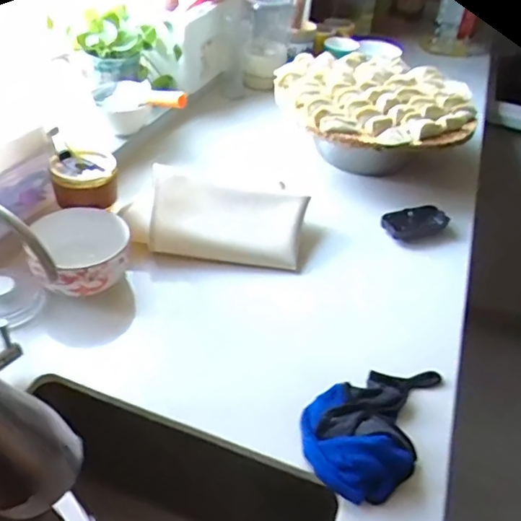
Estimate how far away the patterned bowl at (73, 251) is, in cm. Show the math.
Opposite edges: (23, 246), (129, 246)
Real size ≈ 13.3 cm
Apparent size = 129 - 23 = 106 px
Focal length ≈ 530 px
Depth = focal length × real size / apparent size = 530 × 13.3 / 106 = 66.5 cm
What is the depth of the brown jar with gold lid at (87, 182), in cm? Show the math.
Opposite edges: (50, 179), (117, 179)
Real size ≈ 9.1 cm
Apparent size = 117 - 50 = 67 px
Depth = focal length × real size / apparent size = 530 × 9.1 / 67 = 72.0 cm
